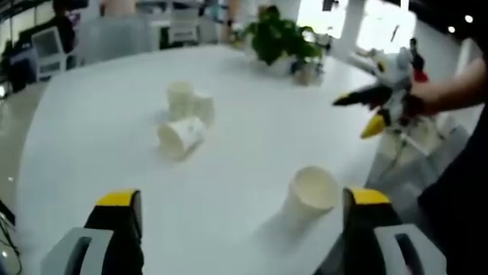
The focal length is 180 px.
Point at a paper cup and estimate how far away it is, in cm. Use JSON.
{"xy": [179, 136], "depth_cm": 33.1}
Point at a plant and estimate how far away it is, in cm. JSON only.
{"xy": [276, 36], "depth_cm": 70.5}
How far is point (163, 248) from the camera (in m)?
0.194
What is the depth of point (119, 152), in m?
0.330
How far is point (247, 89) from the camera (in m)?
0.684
